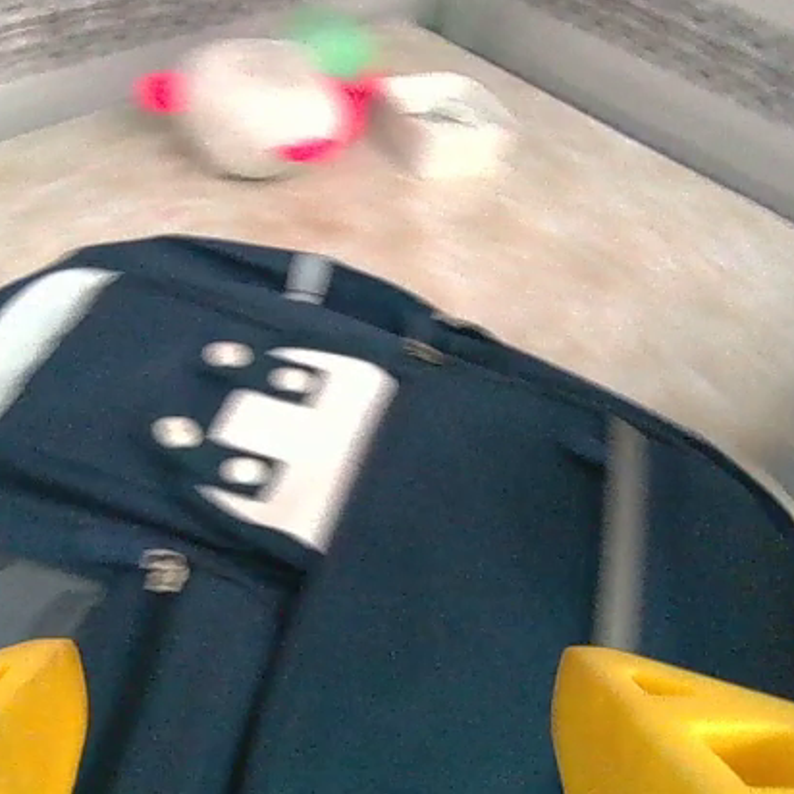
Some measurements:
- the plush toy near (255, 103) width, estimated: 4 inches
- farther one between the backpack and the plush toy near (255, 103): the plush toy
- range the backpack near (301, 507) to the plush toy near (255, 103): 13 inches
